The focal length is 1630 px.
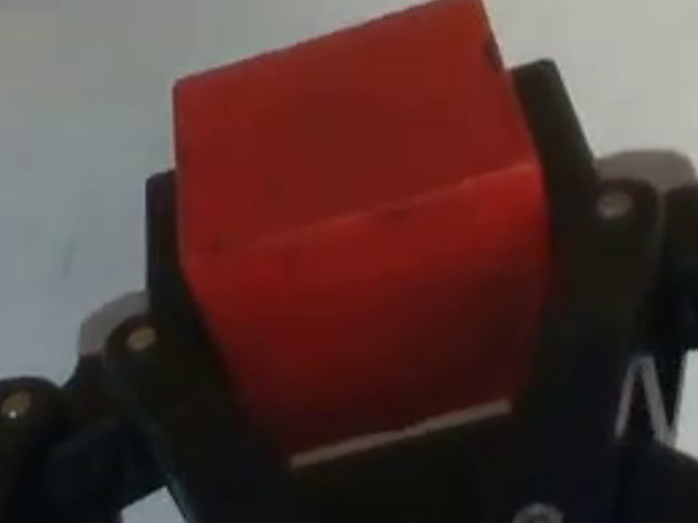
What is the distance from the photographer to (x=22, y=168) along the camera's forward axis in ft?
1.42

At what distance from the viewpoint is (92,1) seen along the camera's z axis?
0.41 metres

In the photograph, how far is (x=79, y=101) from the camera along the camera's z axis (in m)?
0.42

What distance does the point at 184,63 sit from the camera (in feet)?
1.37

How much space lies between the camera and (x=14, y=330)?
0.46 meters

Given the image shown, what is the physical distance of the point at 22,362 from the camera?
0.47 meters
